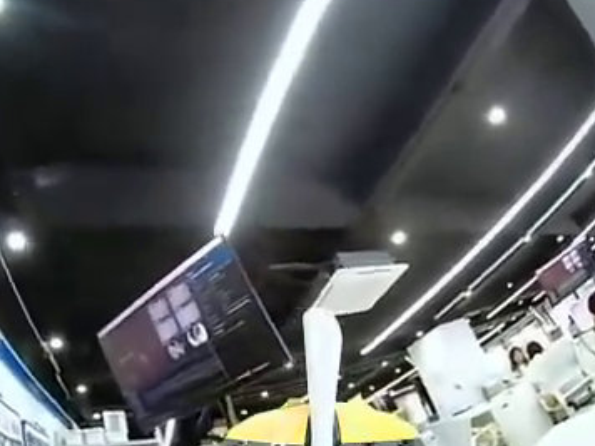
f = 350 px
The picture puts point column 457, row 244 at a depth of 4.12 m.
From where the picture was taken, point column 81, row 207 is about 2.33 m away.
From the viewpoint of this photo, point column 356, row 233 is 3.44 m away.
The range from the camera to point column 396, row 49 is 2.18 m.
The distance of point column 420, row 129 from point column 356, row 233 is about 1.21 m.
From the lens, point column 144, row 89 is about 1.95 m away.
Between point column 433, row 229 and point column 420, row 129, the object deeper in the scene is point column 433, row 229.
